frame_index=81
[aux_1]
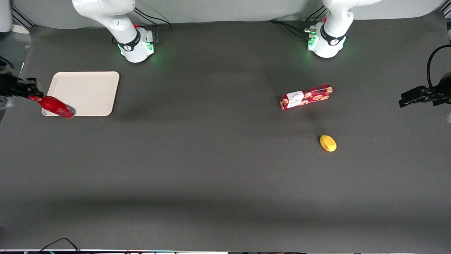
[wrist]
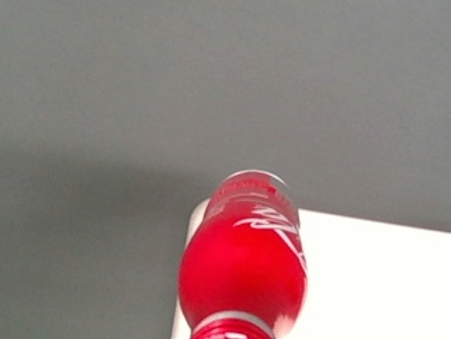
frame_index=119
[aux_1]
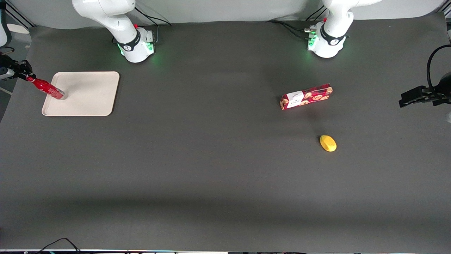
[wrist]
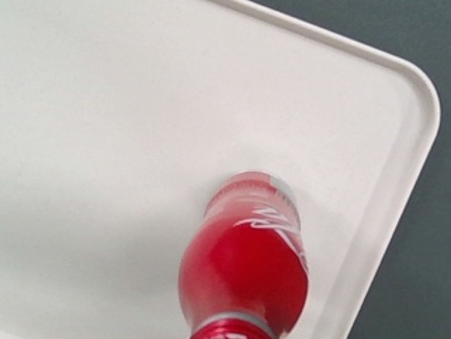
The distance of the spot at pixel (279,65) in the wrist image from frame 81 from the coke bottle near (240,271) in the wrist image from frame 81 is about 37.5 centimetres.
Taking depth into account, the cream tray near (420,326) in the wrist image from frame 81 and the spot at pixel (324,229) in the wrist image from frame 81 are 17.6 centimetres apart.
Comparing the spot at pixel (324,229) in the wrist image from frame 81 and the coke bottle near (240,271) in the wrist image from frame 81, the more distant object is the spot at pixel (324,229) in the wrist image from frame 81.
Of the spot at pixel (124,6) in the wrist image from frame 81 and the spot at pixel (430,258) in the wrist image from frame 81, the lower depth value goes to the spot at pixel (124,6) in the wrist image from frame 81.
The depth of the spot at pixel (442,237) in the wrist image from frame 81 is 58.4 centimetres.
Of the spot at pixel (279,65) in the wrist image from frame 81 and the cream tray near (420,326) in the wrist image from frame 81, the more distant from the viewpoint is the cream tray near (420,326) in the wrist image from frame 81.
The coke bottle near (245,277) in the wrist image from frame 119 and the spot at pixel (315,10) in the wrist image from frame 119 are 17.7 centimetres apart.
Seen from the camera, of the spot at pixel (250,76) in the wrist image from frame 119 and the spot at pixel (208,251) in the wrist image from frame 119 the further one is the spot at pixel (250,76) in the wrist image from frame 119.
